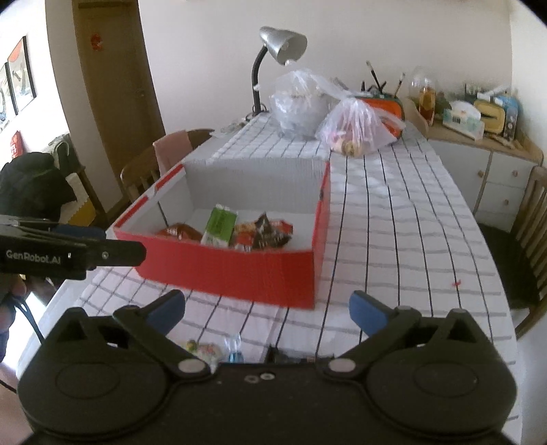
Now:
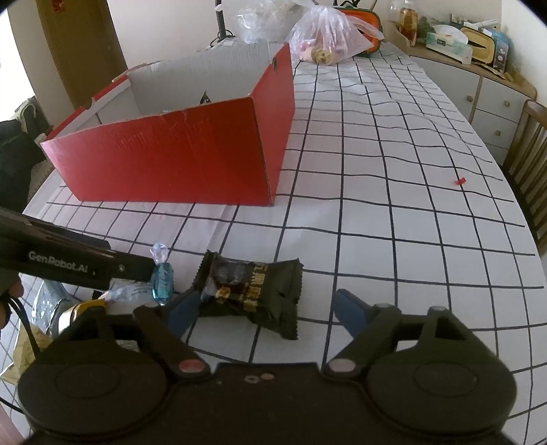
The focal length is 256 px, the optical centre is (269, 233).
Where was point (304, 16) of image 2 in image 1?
[336, 107]
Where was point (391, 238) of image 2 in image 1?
hidden
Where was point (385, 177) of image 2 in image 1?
[398, 286]
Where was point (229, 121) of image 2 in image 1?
[295, 263]
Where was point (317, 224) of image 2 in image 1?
[346, 326]
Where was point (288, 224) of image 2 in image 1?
[325, 325]
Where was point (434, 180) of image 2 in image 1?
[435, 285]
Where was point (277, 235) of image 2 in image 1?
[317, 334]
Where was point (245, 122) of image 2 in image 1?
[306, 264]
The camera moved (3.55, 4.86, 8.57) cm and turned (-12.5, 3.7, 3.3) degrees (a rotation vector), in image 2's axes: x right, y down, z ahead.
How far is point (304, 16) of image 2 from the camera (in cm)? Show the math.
Match in image 1: (336, 107)
Lens distortion: too large to triangulate
Depth by eye ≈ 43.4 cm
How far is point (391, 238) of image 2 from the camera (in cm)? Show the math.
Match in image 1: hidden, so can't triangulate
Depth by eye ≈ 19.1 cm
